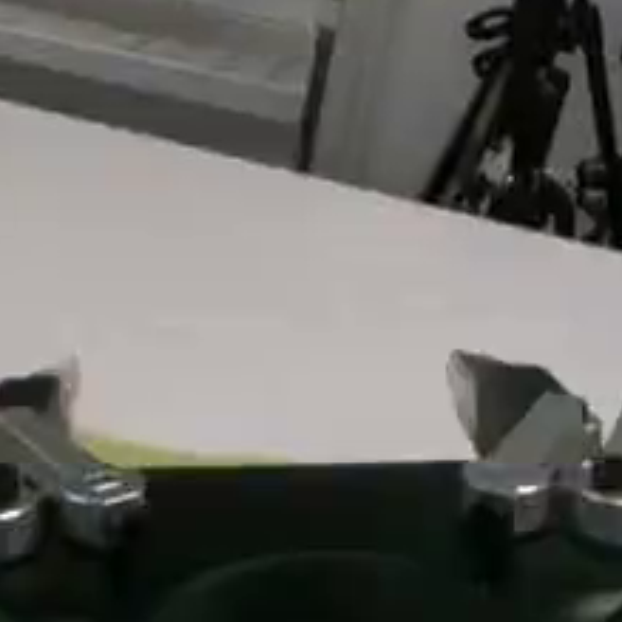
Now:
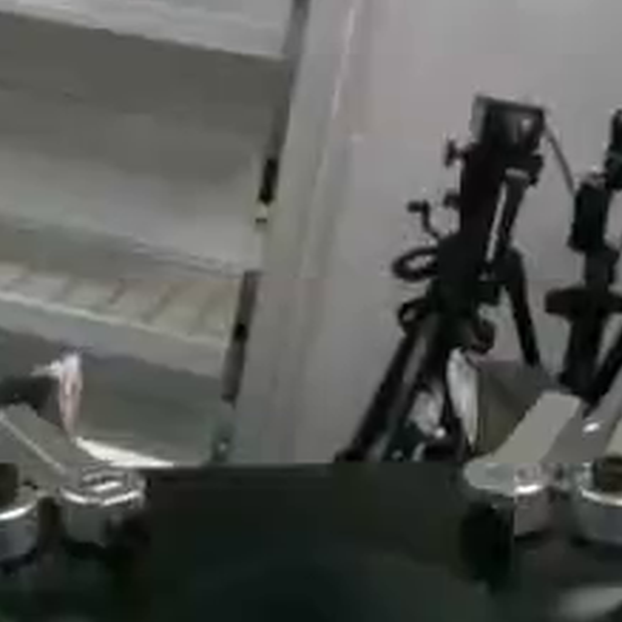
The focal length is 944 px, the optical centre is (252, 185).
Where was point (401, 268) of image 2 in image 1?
[475, 28]
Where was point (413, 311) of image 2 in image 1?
[487, 61]
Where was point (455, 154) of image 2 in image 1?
out of view
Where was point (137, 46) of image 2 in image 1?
out of view
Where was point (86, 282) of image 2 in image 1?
[163, 37]
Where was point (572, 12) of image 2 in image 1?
out of view
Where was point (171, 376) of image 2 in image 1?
[250, 122]
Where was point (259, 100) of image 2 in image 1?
out of view
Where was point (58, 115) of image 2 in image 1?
out of view
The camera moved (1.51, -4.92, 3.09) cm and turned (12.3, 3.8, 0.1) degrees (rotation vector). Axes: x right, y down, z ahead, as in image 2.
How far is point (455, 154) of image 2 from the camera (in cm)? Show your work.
In image 1: out of view, so can't triangulate
Depth by eye ~ 120.5 cm
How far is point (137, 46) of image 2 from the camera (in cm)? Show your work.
In image 1: out of view, so can't triangulate
Depth by eye ~ 143.6 cm
